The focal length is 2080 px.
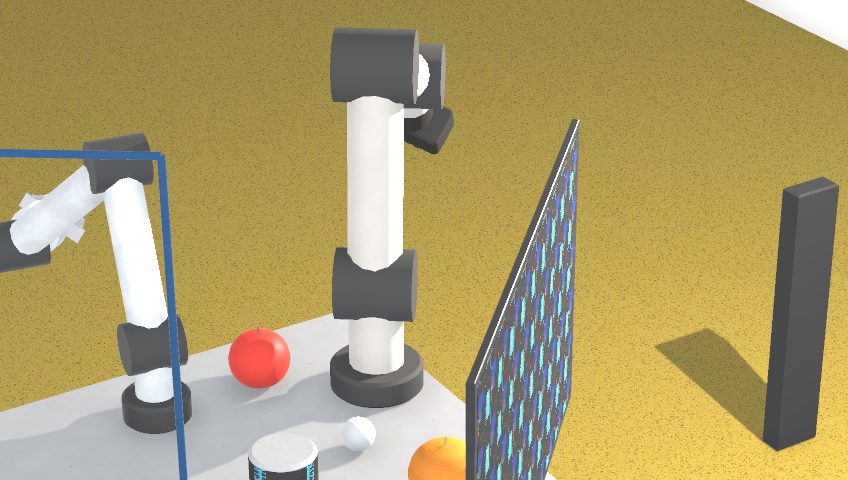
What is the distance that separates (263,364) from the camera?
8.194 feet

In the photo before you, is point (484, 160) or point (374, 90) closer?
point (374, 90)

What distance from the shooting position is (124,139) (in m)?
2.416

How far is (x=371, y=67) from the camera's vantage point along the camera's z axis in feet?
7.721

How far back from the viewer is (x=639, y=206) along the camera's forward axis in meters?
5.099

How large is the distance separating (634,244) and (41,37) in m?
2.113

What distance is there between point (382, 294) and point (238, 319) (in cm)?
220.2

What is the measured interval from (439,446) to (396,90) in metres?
0.408

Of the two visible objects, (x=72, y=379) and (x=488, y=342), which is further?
(x=72, y=379)

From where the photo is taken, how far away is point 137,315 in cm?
241.1

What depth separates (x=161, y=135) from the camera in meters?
5.493

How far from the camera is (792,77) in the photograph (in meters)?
5.821

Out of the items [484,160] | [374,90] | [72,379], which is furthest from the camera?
[484,160]

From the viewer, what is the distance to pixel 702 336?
4527 millimetres

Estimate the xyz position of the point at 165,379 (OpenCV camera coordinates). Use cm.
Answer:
(-30.3, 16.3, 243.6)

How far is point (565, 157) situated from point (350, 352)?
1.694 feet

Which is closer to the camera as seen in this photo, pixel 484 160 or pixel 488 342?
pixel 488 342

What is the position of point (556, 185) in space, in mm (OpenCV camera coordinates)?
(131, -54, 2061)

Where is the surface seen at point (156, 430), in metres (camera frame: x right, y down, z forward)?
(-0.314, 0.224, 2.441)

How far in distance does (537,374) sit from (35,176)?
11.193 ft

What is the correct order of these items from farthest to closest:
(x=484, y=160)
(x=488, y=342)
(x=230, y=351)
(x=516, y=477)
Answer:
(x=484, y=160), (x=230, y=351), (x=516, y=477), (x=488, y=342)

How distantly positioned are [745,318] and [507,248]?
2.027ft

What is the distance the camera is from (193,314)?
4.628m
